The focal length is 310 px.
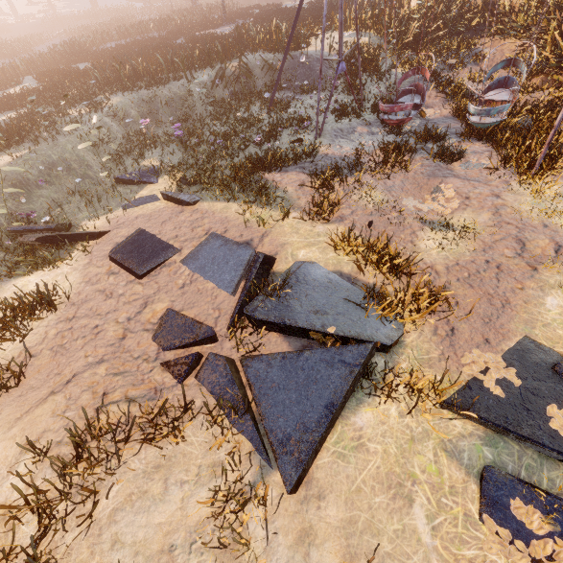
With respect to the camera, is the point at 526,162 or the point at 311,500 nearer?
the point at 311,500

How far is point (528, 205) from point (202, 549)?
7.92 m

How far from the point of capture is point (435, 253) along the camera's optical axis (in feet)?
18.8

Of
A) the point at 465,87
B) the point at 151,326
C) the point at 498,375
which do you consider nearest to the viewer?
the point at 498,375

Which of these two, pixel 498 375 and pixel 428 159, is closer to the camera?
pixel 498 375

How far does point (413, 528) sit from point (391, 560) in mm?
359

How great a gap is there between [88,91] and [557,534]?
1989cm

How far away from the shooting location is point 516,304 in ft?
15.4

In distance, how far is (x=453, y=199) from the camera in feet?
23.4

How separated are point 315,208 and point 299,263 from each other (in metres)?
1.99

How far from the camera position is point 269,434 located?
3.62 m

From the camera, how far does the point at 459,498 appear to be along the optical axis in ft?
10.3

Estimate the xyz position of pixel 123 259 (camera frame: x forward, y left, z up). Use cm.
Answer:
(671, 343, 48)

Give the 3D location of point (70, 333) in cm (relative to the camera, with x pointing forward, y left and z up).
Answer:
(555, 378, -93)

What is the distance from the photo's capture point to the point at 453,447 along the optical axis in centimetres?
347

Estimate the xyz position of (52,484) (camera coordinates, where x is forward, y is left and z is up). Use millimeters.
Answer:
(3262, 2429, -2156)

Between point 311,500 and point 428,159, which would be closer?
point 311,500

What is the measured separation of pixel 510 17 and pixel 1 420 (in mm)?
21556

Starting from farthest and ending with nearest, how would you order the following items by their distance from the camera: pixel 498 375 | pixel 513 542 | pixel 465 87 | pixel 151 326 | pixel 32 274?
pixel 465 87 > pixel 32 274 > pixel 151 326 > pixel 498 375 > pixel 513 542

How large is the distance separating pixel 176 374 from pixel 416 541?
11.6 ft

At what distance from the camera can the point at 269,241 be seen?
6.64 metres

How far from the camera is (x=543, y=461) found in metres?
3.26

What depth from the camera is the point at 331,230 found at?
661 centimetres
